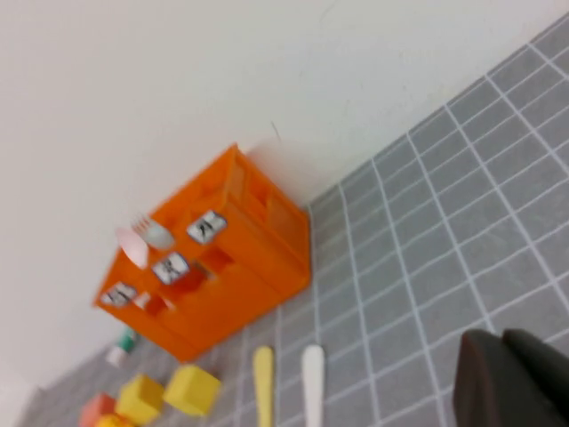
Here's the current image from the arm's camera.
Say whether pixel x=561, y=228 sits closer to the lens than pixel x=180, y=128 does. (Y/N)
Y
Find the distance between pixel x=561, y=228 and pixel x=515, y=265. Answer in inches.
1.6 in
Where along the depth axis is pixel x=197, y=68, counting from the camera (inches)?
23.0 in
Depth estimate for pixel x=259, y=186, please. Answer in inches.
23.6 in
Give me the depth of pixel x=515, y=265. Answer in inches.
15.6 in
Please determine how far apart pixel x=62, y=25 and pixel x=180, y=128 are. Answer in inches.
6.2 in
